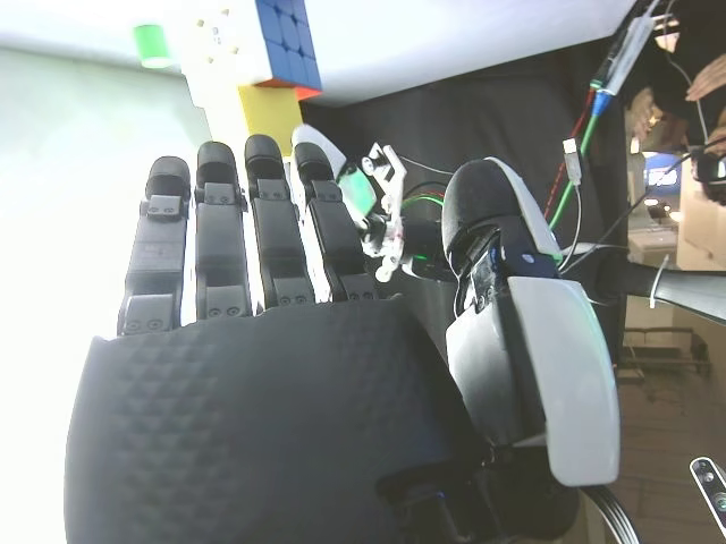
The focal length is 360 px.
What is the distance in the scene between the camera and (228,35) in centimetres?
29.8

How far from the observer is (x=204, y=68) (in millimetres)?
312
